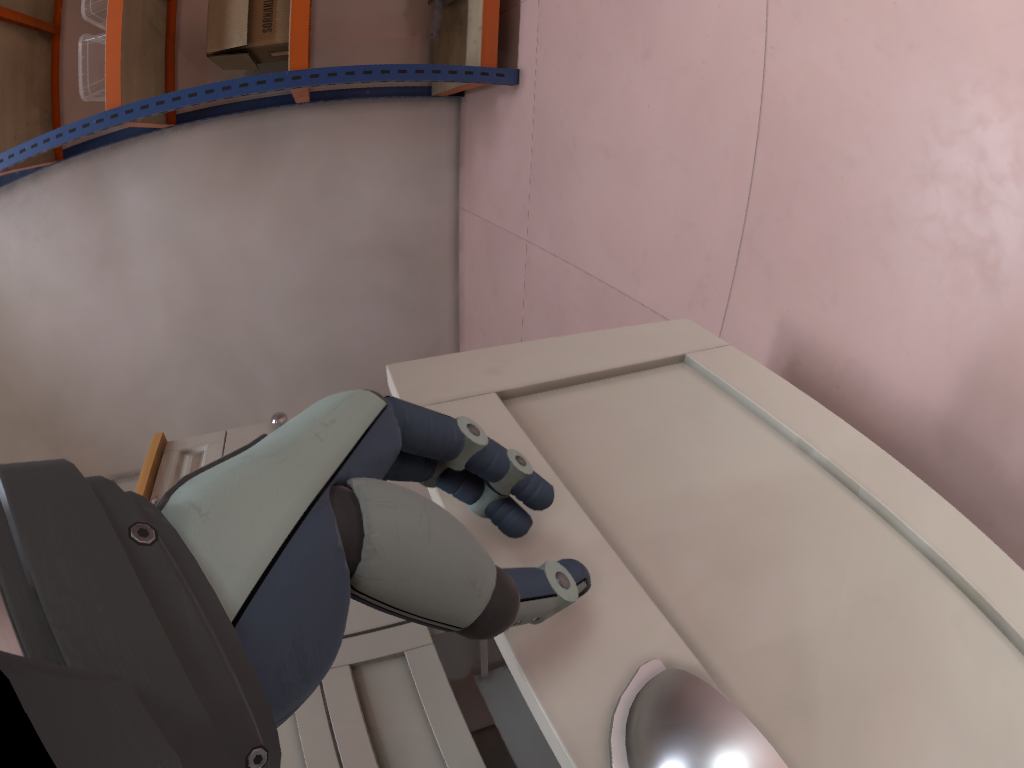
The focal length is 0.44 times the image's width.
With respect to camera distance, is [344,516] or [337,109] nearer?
[344,516]

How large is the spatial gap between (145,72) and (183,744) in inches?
54.90

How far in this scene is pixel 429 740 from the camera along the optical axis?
1.189 ft

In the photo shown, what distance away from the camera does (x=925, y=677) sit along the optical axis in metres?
0.108

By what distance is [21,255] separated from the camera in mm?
800

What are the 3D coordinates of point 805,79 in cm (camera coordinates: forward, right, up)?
(33.3, 31.6, 32.8)

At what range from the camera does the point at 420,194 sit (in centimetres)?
136.8

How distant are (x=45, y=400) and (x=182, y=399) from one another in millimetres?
634

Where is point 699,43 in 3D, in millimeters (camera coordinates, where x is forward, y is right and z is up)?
(441, 249, 452)

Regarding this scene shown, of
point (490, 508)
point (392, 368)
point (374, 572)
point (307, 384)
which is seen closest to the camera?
point (374, 572)

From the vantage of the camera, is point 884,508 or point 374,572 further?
point 884,508

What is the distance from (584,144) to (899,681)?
84.7cm

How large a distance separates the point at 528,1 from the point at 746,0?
2.077ft

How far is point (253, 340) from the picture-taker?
1363mm

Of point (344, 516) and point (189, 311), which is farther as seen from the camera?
point (189, 311)

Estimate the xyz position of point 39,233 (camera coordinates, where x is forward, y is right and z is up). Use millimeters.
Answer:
(812, -1529, 487)

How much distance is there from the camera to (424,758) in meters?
0.344

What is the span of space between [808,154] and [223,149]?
1.427 meters

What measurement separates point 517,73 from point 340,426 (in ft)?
3.543

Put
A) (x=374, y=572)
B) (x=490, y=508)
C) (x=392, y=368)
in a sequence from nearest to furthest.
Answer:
1. (x=374, y=572)
2. (x=490, y=508)
3. (x=392, y=368)

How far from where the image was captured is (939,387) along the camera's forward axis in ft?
0.938

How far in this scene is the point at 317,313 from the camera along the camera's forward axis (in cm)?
142.2

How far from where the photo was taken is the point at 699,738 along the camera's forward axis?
0.295ft
